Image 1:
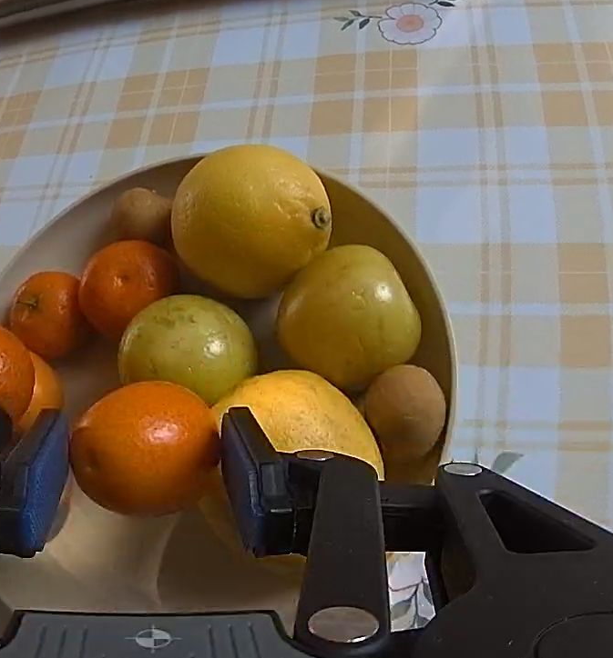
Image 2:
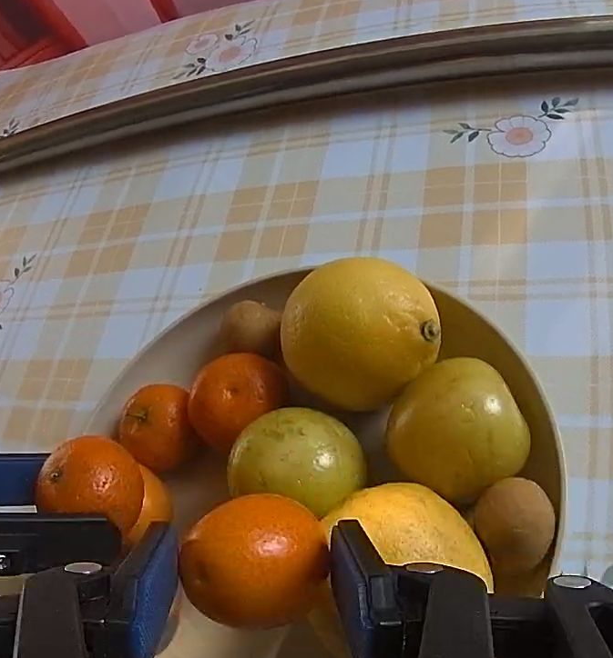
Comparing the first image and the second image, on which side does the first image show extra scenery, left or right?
right
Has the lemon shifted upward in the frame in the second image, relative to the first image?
no
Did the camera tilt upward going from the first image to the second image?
yes
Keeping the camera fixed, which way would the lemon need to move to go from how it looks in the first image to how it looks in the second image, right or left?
right
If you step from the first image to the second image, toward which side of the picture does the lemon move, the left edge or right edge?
right edge
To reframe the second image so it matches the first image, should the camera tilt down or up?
down
